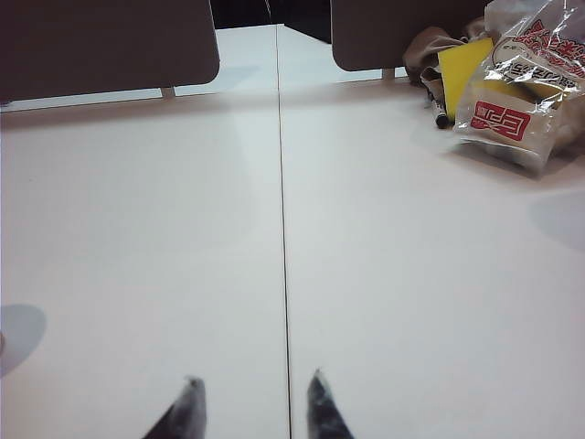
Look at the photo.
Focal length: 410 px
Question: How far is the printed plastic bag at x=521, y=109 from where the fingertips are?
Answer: Distance from the claw tips to the printed plastic bag at x=521, y=109 is estimated at 16.8 inches.

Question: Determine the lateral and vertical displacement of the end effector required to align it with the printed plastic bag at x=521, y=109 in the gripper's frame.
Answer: To center the printed plastic bag at x=521, y=109 on the tool axis, the gripper moves 8.9 inches to the right and 1.8 inches down.

